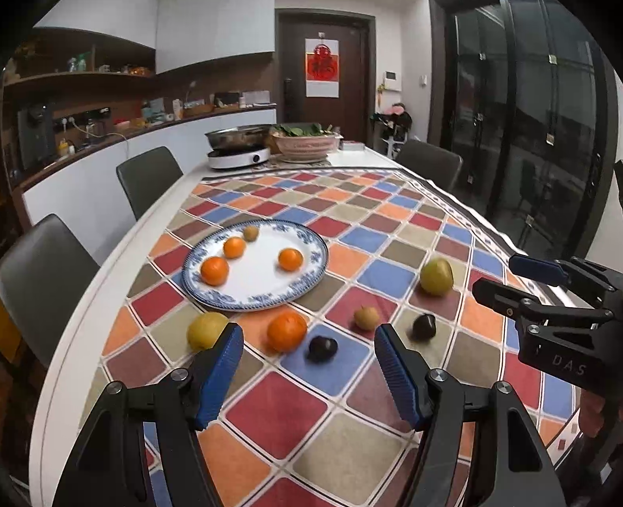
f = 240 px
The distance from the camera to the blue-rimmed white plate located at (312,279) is 30.4 centimetres.
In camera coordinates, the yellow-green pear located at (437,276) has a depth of 27.4 centimetres.
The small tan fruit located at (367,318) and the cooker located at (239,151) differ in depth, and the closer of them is the small tan fruit.
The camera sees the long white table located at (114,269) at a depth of 34.3 centimetres.
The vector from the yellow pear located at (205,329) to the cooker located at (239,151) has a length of 77.3 centimetres.
